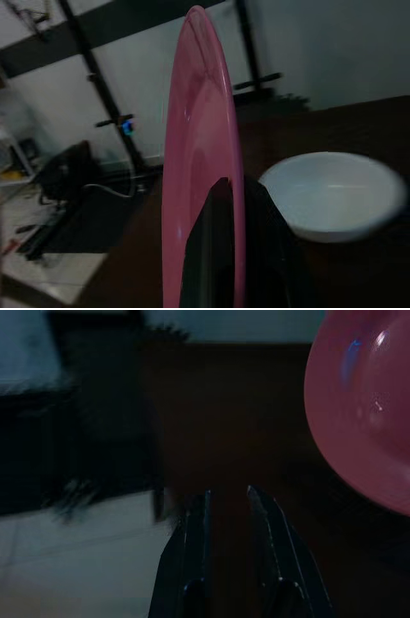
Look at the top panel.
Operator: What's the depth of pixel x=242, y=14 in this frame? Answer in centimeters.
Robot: 110.8
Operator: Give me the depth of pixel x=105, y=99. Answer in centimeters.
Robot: 139.0
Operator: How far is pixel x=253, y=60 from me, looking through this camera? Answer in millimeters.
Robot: 1207
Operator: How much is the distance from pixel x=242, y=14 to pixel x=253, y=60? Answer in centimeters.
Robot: 20.2
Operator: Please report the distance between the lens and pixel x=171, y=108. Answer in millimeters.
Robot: 215
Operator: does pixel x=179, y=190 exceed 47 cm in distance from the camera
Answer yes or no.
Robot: No
